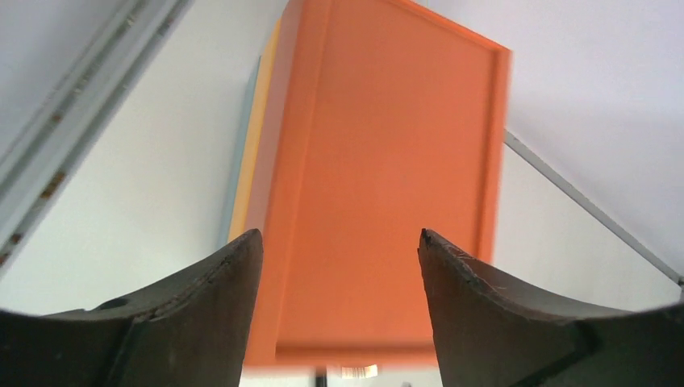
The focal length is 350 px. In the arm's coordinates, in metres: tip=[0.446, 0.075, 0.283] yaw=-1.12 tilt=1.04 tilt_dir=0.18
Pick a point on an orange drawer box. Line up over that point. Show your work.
Orange drawer box: pixel (378, 165)
Going straight down, the gripper lands at: (308, 235)
Gap right in the image: about 0.043 m
Gap up in the image: about 0.041 m
Image right, in the arm's axes = (cos(yaw), sin(yaw)) = (cos(-1.12), sin(-1.12)) = (0.436, -0.900)
Image up, in the arm's axes = (-sin(yaw), cos(yaw)) = (0.900, 0.436)
Move = gap right * image right + gap up * image up = 0.043 * (0.436, -0.900) + 0.041 * (0.900, 0.436) = (0.056, -0.021) m
New position = tip + move = (0.446, 0.075) + (0.056, -0.021) = (0.502, 0.054) m
Length of the move = sqrt(0.056^2 + (-0.021)^2) = 0.060 m
Already lined up (within 0.02 m)? 0.060 >= 0.02, so no
